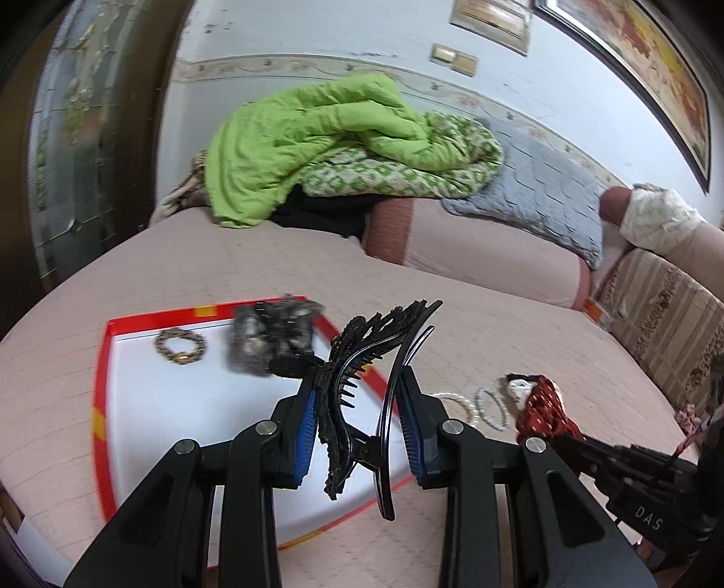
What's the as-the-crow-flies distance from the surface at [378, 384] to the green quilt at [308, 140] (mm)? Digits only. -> 629
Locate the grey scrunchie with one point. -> [267, 339]
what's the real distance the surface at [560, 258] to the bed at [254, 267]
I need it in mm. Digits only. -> 877
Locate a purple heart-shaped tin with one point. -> No purple heart-shaped tin visible.
